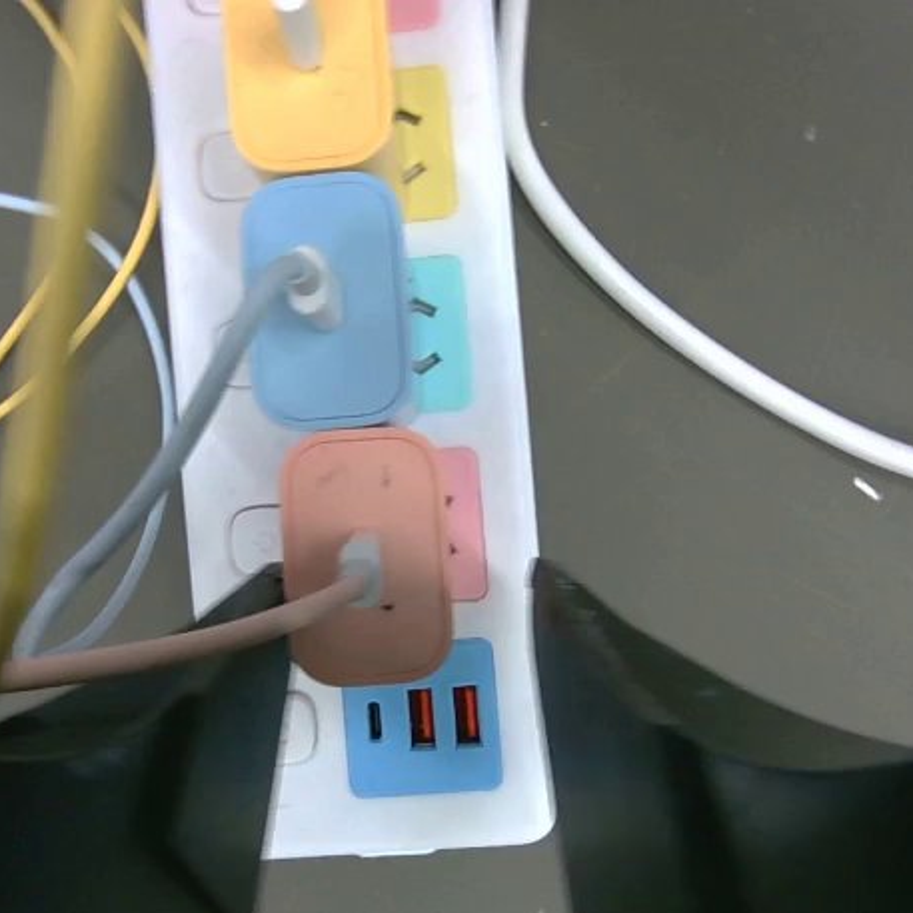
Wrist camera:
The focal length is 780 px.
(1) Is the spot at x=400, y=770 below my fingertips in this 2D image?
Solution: Yep.
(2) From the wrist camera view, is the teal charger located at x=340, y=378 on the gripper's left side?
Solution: Yep.
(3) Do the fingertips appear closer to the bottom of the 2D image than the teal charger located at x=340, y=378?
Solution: Yep.
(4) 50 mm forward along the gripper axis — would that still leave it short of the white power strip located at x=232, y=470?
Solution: Nope.
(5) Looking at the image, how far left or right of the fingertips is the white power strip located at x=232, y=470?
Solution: Left by 4 cm.
